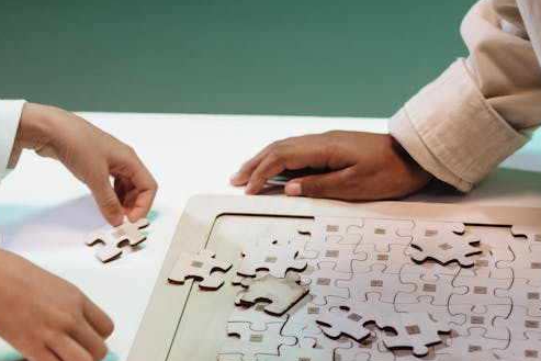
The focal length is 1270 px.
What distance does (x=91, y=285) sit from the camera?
1.34 metres

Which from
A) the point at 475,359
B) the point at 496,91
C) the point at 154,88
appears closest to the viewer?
the point at 475,359

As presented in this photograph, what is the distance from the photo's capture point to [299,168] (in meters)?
1.47

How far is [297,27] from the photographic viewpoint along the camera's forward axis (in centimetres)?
292

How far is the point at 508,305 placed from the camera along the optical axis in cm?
122

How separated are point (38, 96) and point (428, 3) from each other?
914 mm

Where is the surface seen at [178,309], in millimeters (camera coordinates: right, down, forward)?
(-91, 128, 1258)

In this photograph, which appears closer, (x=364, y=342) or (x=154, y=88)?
(x=364, y=342)

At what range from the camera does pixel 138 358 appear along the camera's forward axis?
1.19 metres

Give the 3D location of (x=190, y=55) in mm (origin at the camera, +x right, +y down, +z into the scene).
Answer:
(-180, -281, 2863)

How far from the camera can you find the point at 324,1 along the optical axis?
298 centimetres

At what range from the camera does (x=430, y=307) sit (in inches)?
47.9

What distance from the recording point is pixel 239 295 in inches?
49.7

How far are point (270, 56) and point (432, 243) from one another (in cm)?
154

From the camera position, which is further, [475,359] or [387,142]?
[387,142]

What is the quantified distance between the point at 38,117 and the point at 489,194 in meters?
0.52

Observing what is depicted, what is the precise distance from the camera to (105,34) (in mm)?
2941

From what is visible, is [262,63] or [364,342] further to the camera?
[262,63]

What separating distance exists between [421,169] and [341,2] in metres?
1.58

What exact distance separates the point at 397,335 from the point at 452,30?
176 centimetres

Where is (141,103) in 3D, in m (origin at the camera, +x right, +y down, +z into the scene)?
(-0.28, -0.16, 2.70)

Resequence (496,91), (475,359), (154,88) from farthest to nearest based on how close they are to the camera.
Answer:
(154,88)
(496,91)
(475,359)

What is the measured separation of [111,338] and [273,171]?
12.6 inches
